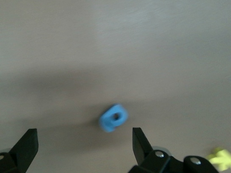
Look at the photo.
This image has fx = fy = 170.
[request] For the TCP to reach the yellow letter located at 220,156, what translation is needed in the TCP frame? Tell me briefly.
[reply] 6.8in right, 2.1in down and 1.6in forward.
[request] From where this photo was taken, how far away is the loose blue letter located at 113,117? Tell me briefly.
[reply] Close to 8.1in.
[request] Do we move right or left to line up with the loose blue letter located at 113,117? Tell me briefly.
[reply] From what I can see, right.
